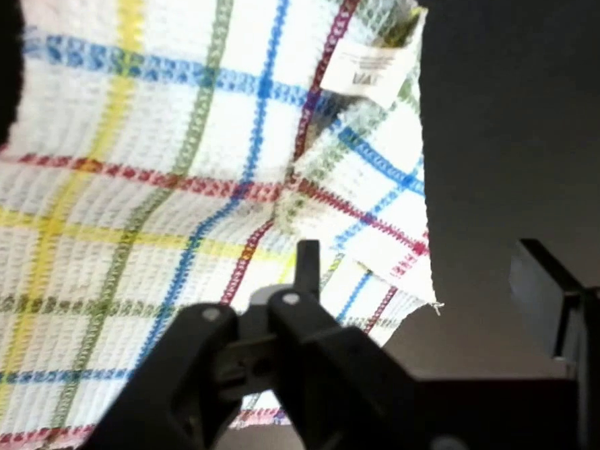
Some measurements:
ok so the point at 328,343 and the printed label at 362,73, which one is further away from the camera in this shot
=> printed label at 362,73
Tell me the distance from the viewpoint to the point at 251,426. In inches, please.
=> 12.2
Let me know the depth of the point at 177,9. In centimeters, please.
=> 16.2
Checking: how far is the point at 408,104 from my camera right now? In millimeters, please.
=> 222
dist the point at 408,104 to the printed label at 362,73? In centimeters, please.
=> 2.7
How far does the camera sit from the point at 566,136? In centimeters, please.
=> 30.3
